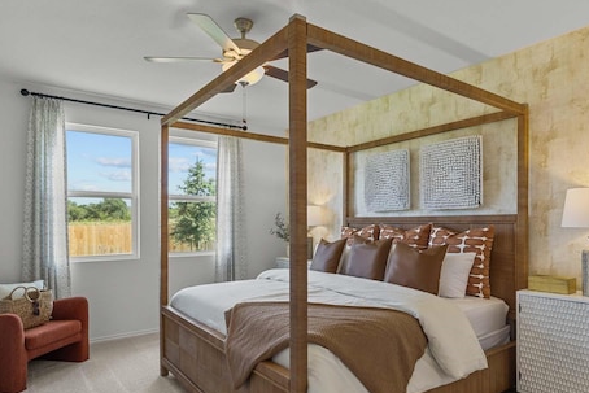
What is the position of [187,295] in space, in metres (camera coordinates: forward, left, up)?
(3.21, 0.86, -0.80)

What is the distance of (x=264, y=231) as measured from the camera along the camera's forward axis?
5.60 m

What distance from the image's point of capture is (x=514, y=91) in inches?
128

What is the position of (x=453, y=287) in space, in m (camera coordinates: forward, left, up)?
(3.03, -1.23, -0.71)

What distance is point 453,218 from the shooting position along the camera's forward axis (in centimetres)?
359

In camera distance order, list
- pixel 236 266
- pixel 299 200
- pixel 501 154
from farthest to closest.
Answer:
pixel 236 266
pixel 501 154
pixel 299 200

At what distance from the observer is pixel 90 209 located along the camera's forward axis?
4.44 metres

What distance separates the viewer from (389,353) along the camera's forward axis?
201 cm

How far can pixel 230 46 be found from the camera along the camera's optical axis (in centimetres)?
255

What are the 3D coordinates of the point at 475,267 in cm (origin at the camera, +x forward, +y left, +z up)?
(312, -144, -57)

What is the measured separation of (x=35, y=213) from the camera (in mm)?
3948

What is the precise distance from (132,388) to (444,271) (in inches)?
103

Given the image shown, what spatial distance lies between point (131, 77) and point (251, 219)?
7.79ft

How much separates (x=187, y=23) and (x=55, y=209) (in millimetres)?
2456

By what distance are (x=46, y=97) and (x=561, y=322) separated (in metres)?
4.79

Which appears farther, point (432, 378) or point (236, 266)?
point (236, 266)

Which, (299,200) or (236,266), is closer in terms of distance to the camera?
(299,200)

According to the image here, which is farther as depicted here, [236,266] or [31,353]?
[236,266]

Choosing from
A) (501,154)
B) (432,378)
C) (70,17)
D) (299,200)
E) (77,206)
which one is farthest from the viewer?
(77,206)

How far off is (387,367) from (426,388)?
0.42m

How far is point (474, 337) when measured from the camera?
2.42 m

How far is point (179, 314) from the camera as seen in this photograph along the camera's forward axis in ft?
10.3

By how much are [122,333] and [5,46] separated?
9.78ft
